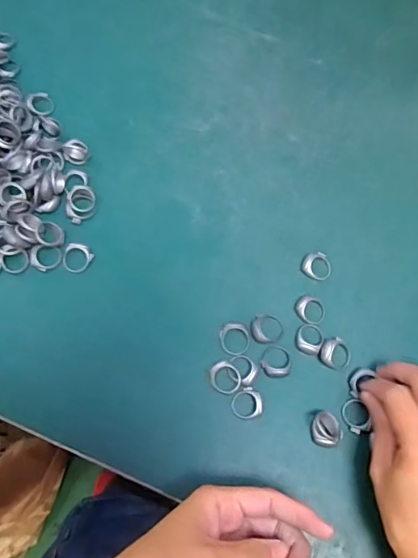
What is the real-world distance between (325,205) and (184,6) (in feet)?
0.826

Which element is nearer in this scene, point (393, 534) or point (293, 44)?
point (393, 534)

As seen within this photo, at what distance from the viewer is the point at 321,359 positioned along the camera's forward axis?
36.7cm

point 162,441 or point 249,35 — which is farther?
point 249,35

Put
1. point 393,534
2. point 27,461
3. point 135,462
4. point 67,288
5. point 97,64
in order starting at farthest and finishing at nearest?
point 27,461 → point 97,64 → point 67,288 → point 135,462 → point 393,534

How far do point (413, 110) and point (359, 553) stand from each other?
0.373 m

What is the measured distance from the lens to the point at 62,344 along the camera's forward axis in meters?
0.375

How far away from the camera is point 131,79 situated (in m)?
0.450

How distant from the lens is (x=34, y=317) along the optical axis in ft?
1.249

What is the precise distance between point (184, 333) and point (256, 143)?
18.6 cm

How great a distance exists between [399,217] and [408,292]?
6.7 centimetres

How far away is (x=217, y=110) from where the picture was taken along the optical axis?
1.468 ft

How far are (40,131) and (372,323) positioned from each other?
322 millimetres

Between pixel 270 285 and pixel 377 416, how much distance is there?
0.403 ft

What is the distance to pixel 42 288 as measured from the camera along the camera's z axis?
386 millimetres

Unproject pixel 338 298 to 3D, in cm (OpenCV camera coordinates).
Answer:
(10.3, 1.6, 38.5)

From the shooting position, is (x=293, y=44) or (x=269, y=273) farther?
(x=293, y=44)

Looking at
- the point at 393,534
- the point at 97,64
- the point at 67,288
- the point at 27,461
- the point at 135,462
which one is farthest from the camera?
the point at 27,461

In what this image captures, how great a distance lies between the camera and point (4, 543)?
93.5cm

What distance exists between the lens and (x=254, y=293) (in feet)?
1.259

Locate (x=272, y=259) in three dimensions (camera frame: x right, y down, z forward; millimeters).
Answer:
(51, -16, 395)

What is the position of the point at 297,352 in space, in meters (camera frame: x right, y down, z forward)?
(0.068, 0.055, 0.369)

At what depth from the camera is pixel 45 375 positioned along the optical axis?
1.206ft
